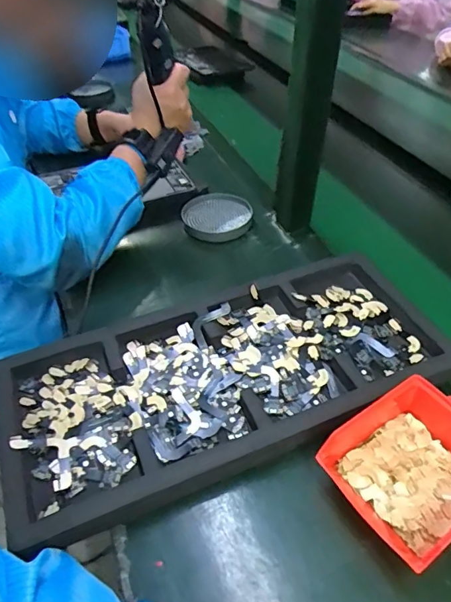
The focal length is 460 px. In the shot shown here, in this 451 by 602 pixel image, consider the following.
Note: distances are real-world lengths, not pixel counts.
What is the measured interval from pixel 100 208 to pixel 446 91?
1.26 metres

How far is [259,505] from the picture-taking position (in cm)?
42.6

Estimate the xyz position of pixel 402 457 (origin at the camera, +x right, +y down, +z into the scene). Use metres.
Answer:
(0.172, 0.152, 0.434)

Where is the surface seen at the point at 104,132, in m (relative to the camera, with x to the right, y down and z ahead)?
(-0.241, -0.336, 0.926)

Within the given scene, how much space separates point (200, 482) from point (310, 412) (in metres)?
0.13

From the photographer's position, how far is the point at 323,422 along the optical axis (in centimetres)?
44.9

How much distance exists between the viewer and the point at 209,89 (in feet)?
4.43

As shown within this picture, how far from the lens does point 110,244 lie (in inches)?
25.19

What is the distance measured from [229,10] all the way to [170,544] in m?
2.29

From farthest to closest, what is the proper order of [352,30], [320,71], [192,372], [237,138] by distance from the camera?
[352,30], [237,138], [320,71], [192,372]

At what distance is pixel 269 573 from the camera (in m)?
0.38

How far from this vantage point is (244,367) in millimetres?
514

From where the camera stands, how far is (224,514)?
417 millimetres

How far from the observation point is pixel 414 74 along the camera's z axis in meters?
1.75

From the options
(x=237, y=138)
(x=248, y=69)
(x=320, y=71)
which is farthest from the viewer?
(x=237, y=138)

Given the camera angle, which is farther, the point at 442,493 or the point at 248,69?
the point at 248,69

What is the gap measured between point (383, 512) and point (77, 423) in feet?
1.02

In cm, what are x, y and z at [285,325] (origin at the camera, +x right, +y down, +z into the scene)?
(7.3, 3.0, 55.7)

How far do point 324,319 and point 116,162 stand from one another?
380 mm

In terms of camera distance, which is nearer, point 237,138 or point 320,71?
point 320,71

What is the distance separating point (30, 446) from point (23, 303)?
1.110 feet

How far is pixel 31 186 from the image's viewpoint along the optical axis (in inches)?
23.24

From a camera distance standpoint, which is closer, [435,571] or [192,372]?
[435,571]
